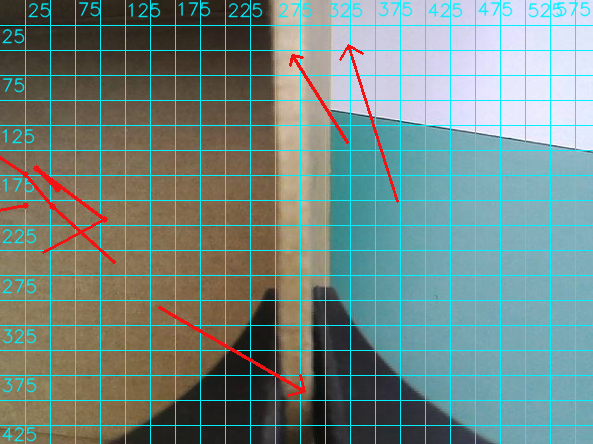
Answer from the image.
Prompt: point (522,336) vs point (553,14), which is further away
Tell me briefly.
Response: Point (553,14) is deeper.

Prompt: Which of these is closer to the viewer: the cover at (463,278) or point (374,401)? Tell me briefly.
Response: I'd say point (374,401).

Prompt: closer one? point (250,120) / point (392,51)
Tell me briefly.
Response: That's point (250,120).

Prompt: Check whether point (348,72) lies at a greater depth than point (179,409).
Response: yes

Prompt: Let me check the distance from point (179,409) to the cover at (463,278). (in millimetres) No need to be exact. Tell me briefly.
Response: Somewhere around 448 millimetres.

